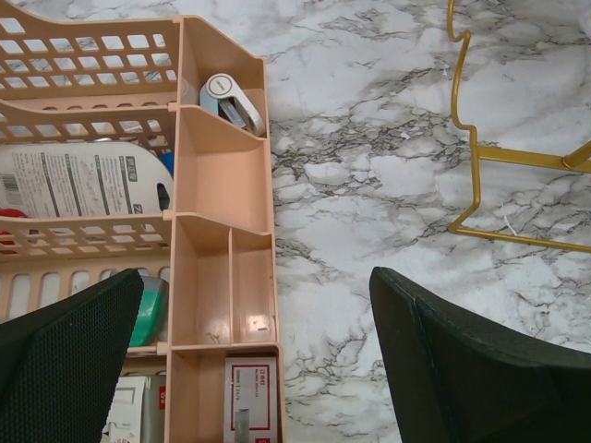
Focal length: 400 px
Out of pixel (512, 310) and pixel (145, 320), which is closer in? pixel (145, 320)
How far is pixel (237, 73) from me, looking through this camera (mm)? 360
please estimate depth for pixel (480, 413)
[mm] 75
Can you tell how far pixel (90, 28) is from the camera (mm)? 297
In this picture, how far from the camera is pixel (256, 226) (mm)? 306
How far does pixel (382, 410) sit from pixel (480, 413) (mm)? 243
